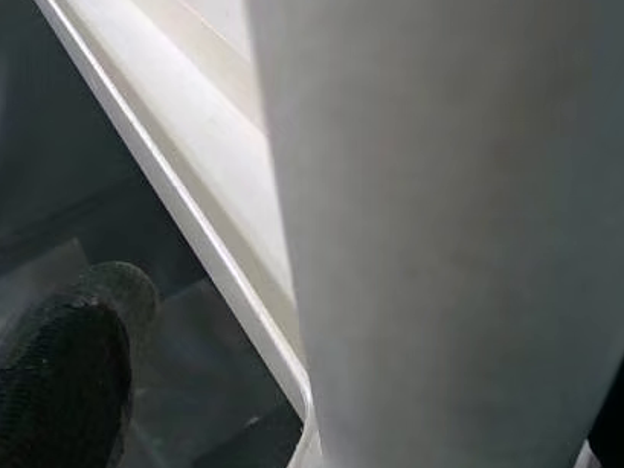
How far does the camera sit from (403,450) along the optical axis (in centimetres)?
6.6

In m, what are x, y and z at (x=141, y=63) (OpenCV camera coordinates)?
(-0.076, -0.076, 0.272)

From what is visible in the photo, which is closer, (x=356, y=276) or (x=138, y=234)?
(x=356, y=276)

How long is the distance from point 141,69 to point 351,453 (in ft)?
0.768

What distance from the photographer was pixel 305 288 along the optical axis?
2.46 inches

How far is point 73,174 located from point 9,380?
20.2 centimetres

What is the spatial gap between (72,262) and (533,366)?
191 mm

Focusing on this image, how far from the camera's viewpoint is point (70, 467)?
6.7 cm

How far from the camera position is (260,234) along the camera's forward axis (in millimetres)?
189

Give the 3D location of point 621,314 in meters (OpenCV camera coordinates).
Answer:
(0.031, 0.008, 0.062)

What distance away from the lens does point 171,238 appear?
0.210 meters

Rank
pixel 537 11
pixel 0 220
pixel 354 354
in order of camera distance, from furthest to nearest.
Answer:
pixel 0 220
pixel 354 354
pixel 537 11

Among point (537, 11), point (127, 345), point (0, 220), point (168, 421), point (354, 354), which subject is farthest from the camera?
point (0, 220)

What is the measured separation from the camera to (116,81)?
0.271 m

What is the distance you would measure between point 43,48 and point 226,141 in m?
0.170

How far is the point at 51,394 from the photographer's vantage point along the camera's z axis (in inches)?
2.66

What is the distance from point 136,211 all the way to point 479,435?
188 mm

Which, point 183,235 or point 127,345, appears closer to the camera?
point 127,345

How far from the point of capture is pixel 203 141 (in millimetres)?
229

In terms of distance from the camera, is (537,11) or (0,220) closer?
(537,11)

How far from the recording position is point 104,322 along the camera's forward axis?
8.0 cm

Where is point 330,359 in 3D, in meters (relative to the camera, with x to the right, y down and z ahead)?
(0.002, 0.013, 0.065)

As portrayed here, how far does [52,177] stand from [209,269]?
10.6 centimetres
